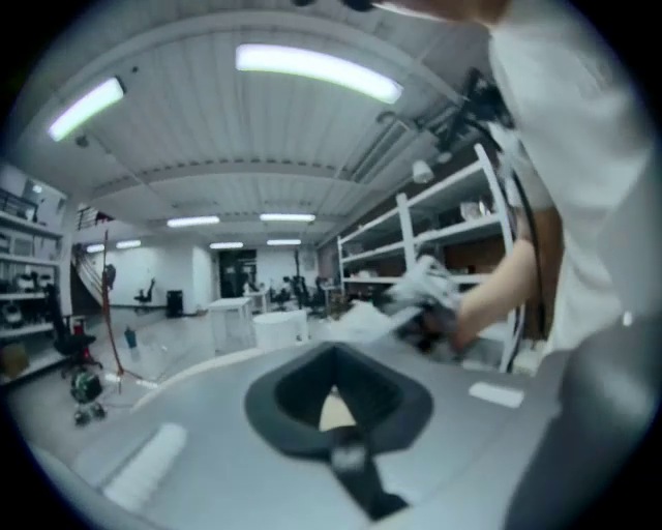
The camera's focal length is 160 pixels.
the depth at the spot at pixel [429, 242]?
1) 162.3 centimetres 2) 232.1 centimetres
1
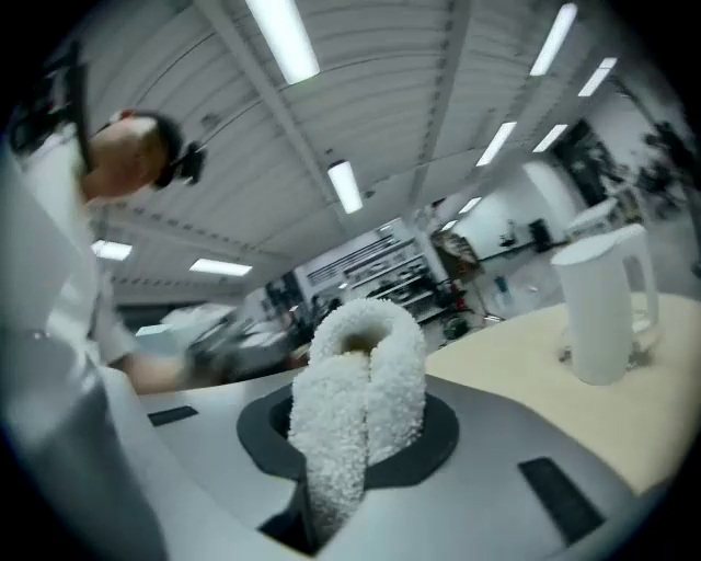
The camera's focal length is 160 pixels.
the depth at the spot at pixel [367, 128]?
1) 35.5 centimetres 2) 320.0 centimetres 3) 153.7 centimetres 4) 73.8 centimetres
3
